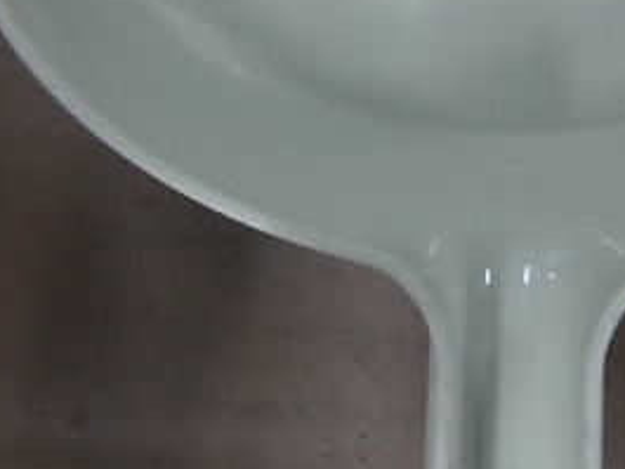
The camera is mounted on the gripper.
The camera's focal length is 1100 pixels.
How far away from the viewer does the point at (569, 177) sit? 8.6 in.
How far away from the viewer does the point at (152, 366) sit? 10.4 in.
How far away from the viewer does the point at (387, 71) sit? 9.5 in.
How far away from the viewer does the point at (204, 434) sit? 10.5 in.
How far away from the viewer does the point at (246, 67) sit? 9.5 in.
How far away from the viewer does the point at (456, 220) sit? 7.7 in.
